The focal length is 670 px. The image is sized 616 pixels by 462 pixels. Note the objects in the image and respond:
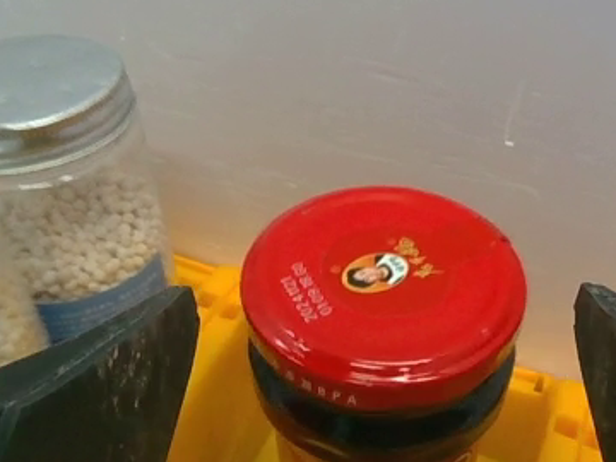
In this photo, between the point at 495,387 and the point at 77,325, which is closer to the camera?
the point at 495,387

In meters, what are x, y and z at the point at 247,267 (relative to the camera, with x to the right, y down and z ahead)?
(-0.014, 0.008, 0.158)

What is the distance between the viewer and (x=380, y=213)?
0.17 metres

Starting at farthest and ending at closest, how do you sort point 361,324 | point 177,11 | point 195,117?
1. point 195,117
2. point 177,11
3. point 361,324

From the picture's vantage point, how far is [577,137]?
0.20m

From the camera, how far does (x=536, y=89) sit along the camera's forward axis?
0.20 meters

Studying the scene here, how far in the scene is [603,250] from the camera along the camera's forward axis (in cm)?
21.9

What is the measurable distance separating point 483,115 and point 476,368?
105 millimetres

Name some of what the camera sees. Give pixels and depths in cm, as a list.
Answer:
- red-lidded jar (380, 380): 13.2 cm
- silver-lidded jar (48, 183): 18.6 cm

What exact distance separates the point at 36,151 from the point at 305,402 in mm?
95

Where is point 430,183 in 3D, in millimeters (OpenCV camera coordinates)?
(44, -17, 237)

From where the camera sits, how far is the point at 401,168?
239mm

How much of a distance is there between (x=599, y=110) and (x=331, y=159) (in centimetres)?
9.8

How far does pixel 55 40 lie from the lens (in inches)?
8.30

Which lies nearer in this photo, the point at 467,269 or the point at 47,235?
the point at 467,269

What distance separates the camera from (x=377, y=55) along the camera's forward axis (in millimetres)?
219

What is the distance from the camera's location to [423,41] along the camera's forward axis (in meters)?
0.21

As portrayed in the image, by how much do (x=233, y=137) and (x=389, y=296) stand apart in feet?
0.46
